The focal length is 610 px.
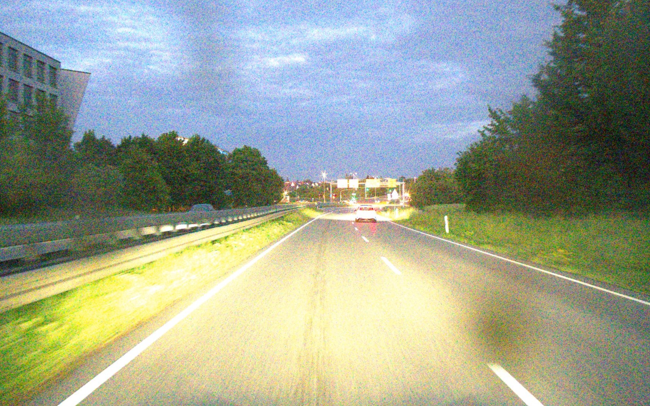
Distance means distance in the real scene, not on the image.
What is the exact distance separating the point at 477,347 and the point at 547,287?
17.7 ft

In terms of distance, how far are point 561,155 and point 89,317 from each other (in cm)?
3527

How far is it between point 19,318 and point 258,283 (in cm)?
631

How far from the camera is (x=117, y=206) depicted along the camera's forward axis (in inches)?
2854

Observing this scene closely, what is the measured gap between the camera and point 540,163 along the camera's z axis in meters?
39.4

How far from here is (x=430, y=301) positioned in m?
9.65

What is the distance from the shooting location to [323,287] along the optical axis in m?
11.1

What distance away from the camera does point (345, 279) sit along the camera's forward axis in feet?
40.7

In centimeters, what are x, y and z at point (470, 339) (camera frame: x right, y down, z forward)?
(165, 147, 688)

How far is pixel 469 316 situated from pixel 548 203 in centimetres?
3244

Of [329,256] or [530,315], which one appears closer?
[530,315]

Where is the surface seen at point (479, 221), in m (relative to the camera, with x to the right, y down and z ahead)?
(9.05, 1.03, 35.60)

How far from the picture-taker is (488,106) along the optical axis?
50.1m

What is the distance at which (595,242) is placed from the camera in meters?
18.6

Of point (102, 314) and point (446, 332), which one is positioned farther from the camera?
point (446, 332)

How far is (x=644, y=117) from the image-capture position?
25167 millimetres

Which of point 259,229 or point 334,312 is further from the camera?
point 259,229

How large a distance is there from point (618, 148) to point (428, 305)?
23022 mm

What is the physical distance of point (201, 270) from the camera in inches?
452

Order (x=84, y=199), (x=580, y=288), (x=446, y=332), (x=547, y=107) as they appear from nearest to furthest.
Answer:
(x=446, y=332) → (x=580, y=288) → (x=547, y=107) → (x=84, y=199)

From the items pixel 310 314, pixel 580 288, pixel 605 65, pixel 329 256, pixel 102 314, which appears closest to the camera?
pixel 102 314

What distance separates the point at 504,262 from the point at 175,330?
36.3ft

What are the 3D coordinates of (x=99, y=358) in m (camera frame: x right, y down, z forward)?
(-2.19, 1.44, 5.97)
